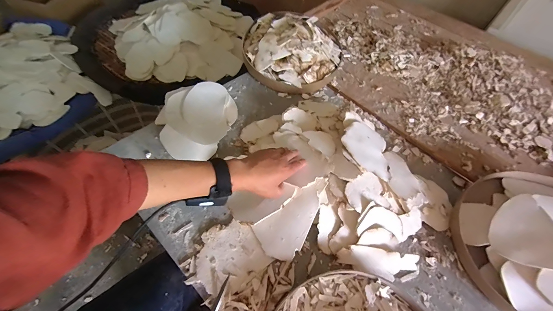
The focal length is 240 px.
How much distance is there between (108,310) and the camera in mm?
421

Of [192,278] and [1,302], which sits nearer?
[1,302]

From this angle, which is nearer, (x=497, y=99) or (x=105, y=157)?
(x=105, y=157)

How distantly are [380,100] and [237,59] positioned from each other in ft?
2.056

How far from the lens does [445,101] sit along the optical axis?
693mm

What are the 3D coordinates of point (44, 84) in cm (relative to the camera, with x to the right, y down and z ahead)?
(-90.2, -27.4, 93.6)

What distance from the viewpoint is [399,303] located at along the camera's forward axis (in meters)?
0.405

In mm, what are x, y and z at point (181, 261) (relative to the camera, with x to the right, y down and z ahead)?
(-171, 191, 434)

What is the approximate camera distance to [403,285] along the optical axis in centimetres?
44.2

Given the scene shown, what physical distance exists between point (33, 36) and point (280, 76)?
138.0cm

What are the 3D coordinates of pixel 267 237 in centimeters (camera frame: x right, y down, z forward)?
(-1.6, 15.3, 45.0)

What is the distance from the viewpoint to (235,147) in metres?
0.588

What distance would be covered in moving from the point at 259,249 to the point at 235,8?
53.36 inches

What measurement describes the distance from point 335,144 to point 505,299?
394 mm

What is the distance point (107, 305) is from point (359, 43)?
0.968m

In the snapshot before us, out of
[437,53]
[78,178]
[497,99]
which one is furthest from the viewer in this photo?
[437,53]

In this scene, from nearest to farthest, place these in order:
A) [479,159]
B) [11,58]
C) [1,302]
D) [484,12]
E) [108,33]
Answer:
[1,302], [479,159], [11,58], [484,12], [108,33]

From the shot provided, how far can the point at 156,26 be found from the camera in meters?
1.041

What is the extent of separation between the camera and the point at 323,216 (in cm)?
47.4

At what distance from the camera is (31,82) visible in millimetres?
914

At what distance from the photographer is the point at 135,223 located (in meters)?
1.027

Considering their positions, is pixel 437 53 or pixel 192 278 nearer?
pixel 192 278

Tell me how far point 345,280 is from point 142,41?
4.101ft
